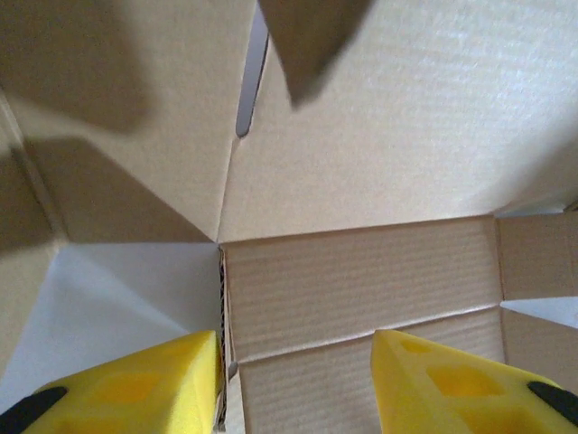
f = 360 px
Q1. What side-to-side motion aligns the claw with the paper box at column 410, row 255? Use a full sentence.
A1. The left/right displacement of the paper box relative to the tool tip is 57 mm to the right.

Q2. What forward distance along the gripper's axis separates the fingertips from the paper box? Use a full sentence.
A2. The along-axis distance from the fingertips to the paper box works out to 79 mm.

